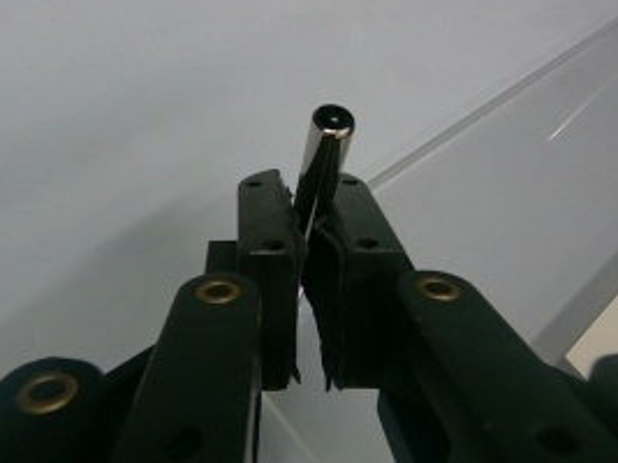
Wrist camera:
The z-distance from the camera to the short upright metal pin at (325, 160) is 9.1 centimetres.
The depth gap between point (271, 228) and the farther point (309, 408) is 3.1 centimetres.
The range from the camera to point (276, 123) is 14.9 centimetres.
Comparing how far point (607, 19) and point (237, 181) are from the camera, the farther is point (607, 19).
In camera coordinates, point (172, 450) has a depth of 4.9 centimetres.
In camera coordinates, point (200, 133) has a depth of 13.8 centimetres.
The 3D distance between the short upright metal pin at (325, 160) and point (200, 133) comes to 5.9 centimetres.
The distance separating point (607, 19) and point (237, 181) is roughly 20.3 centimetres.
